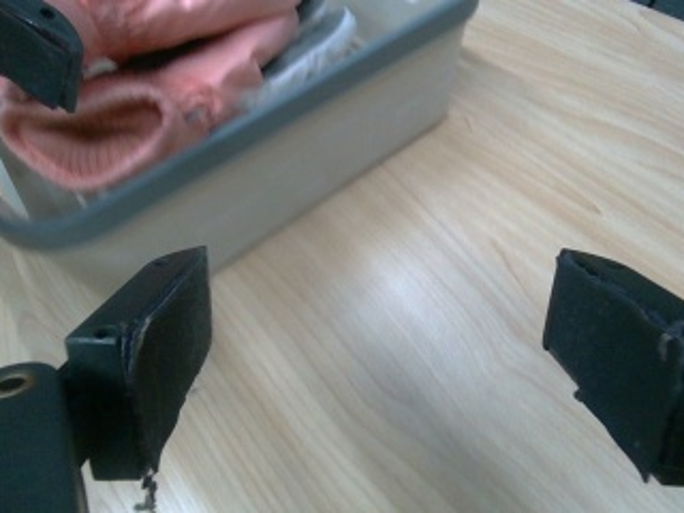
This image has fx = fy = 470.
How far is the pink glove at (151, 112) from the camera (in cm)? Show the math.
Actual span ≈ 12.3 cm
Endpoints: (19, 155), (261, 78)
Span in pixels = √((261 - 19)² + (155 - 78)²) = 254 px
Distance from the camera = focal length · actual span / span in pixels = 470 · 12.3 / 254 = 22.8 cm
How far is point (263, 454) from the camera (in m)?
0.204
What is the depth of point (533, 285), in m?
0.235
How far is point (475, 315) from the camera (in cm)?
22.9
